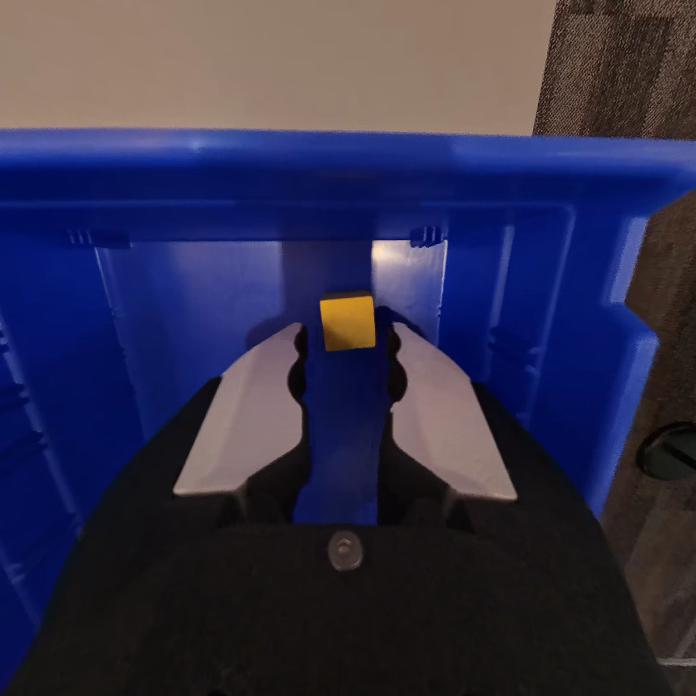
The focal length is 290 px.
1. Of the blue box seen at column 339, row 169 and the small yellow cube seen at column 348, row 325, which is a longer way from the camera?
small yellow cube
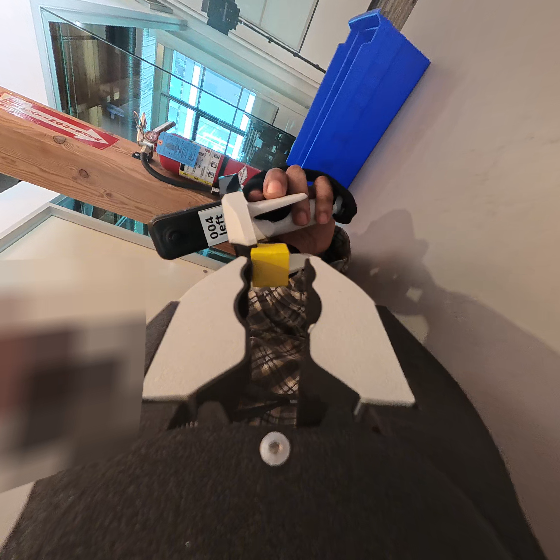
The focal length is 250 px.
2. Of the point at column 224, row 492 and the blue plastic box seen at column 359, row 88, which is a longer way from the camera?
blue plastic box seen at column 359, row 88
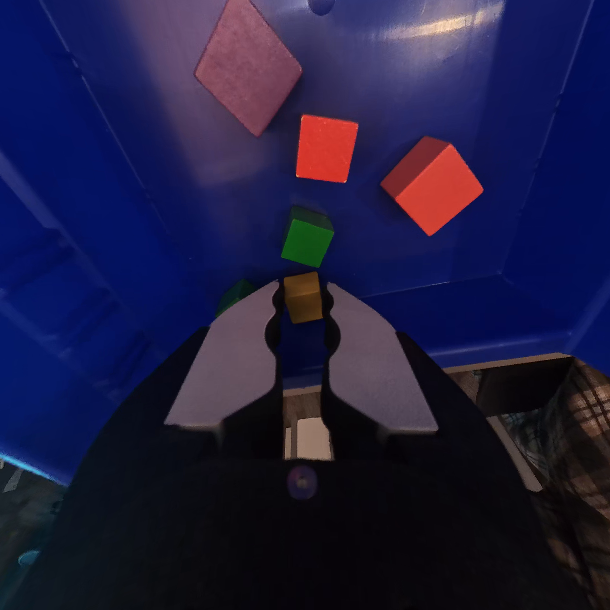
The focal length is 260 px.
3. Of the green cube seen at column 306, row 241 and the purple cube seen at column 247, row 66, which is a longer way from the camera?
green cube
